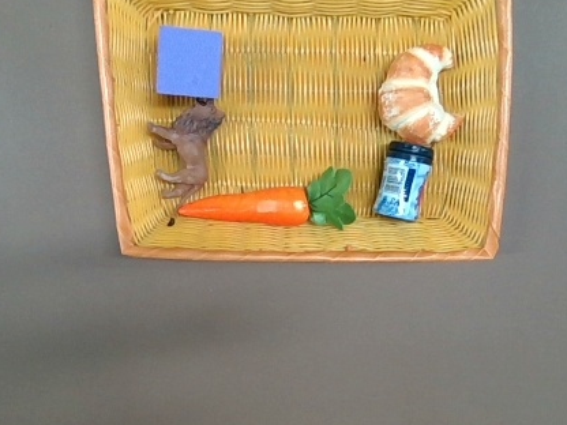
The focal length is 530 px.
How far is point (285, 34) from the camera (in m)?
0.553
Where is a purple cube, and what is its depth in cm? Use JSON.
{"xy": [191, 52], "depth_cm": 49.7}
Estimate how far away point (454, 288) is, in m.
0.608
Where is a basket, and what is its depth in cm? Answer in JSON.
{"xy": [315, 26], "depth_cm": 55.2}
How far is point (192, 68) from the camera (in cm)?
50.1
